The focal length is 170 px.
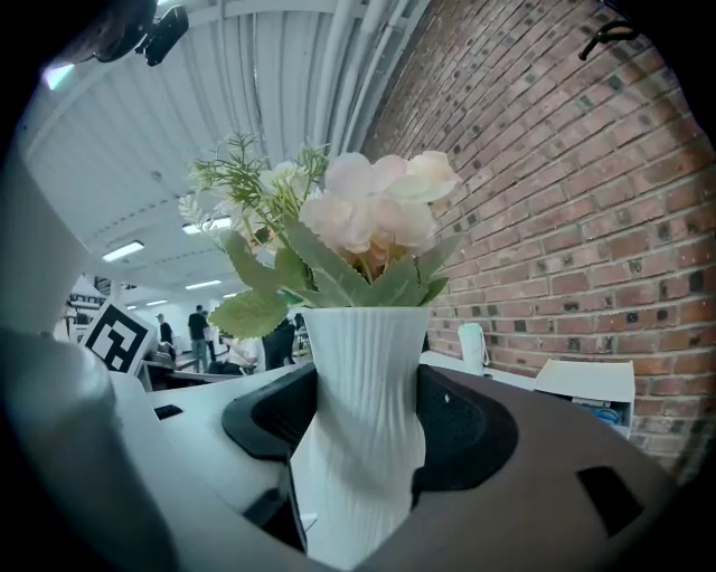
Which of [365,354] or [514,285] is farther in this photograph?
[514,285]

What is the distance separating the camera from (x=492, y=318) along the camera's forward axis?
526mm

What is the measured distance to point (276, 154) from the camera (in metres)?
1.529

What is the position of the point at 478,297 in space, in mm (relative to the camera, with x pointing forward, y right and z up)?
(582, 459, -53)

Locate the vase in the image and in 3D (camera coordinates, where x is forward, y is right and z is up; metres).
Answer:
[364,425], at (0.070, 0.002, -0.071)

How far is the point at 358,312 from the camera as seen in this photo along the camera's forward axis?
6.9cm

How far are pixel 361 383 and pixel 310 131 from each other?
2136 mm

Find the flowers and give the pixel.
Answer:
(375,218)

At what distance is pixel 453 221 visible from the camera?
639 millimetres

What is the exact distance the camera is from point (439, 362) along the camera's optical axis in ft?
2.392

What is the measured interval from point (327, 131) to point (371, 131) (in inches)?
15.08

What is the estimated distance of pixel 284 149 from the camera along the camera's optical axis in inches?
58.78

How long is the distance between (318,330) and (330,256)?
3.5 cm

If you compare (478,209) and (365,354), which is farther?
(478,209)

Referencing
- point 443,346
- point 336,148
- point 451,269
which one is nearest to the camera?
point 451,269

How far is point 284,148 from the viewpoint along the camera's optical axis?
1479mm

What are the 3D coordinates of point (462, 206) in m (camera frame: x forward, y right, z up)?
(0.578, 0.405, 0.312)

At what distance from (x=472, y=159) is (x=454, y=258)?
0.405 m

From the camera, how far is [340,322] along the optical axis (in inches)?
2.80
